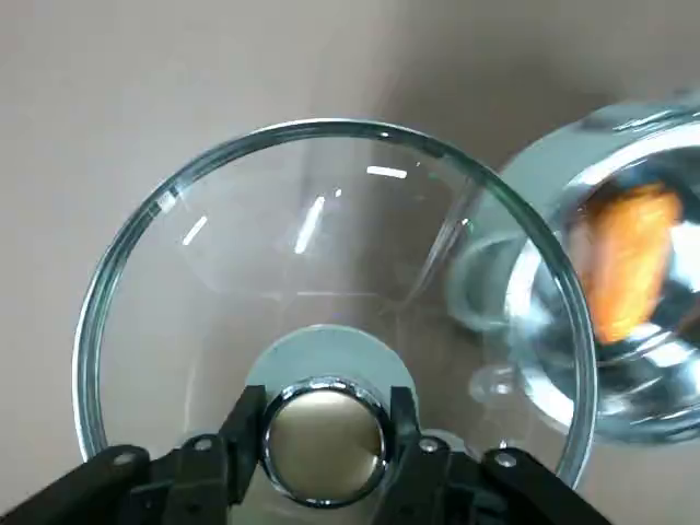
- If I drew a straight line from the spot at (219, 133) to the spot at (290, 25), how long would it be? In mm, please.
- Roughly 109 millimeters.
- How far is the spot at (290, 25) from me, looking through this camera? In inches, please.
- I'd say 13.8 inches.
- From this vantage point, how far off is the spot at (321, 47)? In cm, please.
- Maybe 35.5 centimeters.
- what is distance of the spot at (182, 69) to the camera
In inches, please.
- 14.2 inches, roughly.
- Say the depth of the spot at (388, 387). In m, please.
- The spot at (388, 387) sits about 0.142 meters away.
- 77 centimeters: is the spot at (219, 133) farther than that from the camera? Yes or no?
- no
